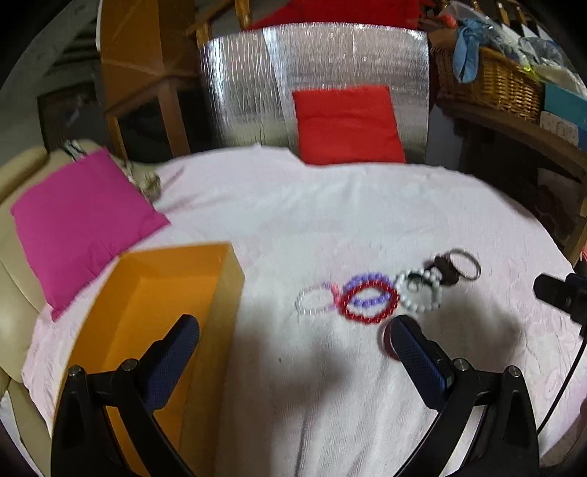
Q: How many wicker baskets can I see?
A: There is one wicker basket.
Q: In this picture, how far from the camera is pixel [122, 120], in millimeters?
A: 665
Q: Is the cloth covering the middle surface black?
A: No, it's white.
Q: Check: pixel [128, 215] nearer than 900 millimeters to camera?
A: yes
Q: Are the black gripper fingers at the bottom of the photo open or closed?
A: The gripper fingers are open, with a gap between them.
Q: Which is farther out, the open orange box at [154, 330] or the red cushion at [347, 125]?
A: red cushion
Q: The silver foil panel at [316, 73] is less than 450 millimeters from camera, true?
A: no
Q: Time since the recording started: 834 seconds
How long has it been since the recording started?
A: 834 seconds
